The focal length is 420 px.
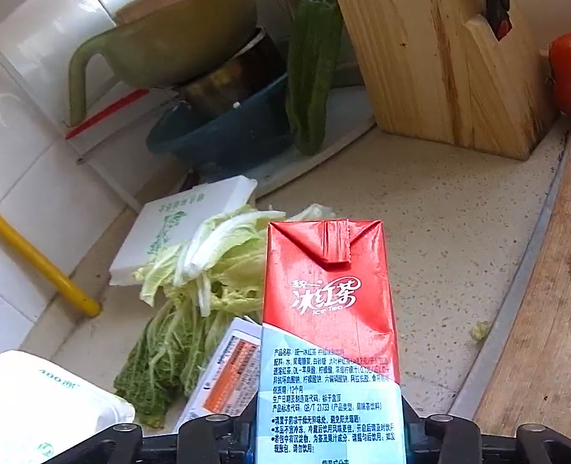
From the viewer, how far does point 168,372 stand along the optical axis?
26.1 centimetres

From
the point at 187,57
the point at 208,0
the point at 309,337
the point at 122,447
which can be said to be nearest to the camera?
the point at 122,447

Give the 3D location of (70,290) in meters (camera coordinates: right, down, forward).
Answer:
(-0.244, 0.056, 0.433)

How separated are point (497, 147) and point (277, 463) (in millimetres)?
279

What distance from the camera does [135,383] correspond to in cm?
29.7

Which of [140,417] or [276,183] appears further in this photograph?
[276,183]

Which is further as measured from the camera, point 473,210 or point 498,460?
point 473,210

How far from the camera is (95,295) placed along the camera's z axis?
0.48m

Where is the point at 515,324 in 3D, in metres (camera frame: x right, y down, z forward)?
(0.105, 0.040, 0.170)

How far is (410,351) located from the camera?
21.7 centimetres

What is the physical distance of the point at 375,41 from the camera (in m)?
0.30

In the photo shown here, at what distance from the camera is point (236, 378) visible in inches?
8.03

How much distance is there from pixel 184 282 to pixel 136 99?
0.876 ft

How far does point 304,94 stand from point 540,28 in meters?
0.21

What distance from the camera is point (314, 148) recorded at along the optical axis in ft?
1.30

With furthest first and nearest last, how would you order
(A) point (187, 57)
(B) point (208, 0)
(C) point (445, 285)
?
(A) point (187, 57) → (B) point (208, 0) → (C) point (445, 285)

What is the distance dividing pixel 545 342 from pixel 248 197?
0.833 feet

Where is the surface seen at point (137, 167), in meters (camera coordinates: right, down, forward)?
(-0.183, -0.084, 0.499)

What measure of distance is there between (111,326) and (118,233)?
0.13 metres

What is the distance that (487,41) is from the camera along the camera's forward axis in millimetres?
235

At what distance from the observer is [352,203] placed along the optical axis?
337 millimetres

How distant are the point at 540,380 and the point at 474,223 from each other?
133 millimetres

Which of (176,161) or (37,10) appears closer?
(37,10)
